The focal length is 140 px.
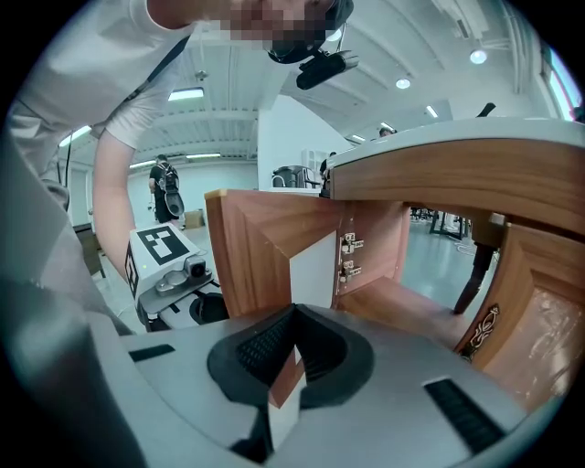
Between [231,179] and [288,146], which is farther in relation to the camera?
[231,179]

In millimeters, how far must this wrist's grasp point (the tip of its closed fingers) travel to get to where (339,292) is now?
302

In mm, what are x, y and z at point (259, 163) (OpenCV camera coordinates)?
(-748, -1477, 2664)

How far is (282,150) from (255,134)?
1.162m

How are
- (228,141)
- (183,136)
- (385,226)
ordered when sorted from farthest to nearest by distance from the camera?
(228,141) → (183,136) → (385,226)

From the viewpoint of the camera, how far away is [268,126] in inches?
99.33

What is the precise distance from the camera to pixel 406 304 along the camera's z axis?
292 millimetres

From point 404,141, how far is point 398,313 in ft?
1.208

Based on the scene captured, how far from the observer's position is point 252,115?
8.971ft

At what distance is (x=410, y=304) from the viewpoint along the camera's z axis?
11.33 inches

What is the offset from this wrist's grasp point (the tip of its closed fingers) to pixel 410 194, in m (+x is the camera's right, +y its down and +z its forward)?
(0.167, -0.107, 0.047)

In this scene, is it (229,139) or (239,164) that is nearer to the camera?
(229,139)

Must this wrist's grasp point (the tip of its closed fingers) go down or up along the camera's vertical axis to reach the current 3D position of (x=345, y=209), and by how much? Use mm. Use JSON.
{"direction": "up", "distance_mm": 109}

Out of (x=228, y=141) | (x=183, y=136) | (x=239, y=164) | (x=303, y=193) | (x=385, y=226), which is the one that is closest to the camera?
(x=385, y=226)

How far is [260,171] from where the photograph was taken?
270.8cm

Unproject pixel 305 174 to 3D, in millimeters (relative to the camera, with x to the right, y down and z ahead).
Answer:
(211, -1161, 2567)

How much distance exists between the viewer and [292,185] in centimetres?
246.0

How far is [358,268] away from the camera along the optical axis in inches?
14.24

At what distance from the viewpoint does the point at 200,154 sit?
13.783 feet

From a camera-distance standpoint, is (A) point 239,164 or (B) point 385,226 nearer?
(B) point 385,226

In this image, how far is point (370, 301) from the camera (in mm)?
332

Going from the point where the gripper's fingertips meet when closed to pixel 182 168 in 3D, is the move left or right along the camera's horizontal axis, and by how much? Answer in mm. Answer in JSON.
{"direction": "left", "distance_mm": 4811}

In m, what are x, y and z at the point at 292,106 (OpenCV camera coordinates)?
(-0.060, -3.906, 3.360)

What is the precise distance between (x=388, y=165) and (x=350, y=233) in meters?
0.182

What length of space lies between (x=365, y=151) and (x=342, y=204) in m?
0.121

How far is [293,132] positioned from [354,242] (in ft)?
14.385

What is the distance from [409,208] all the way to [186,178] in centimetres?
707.5
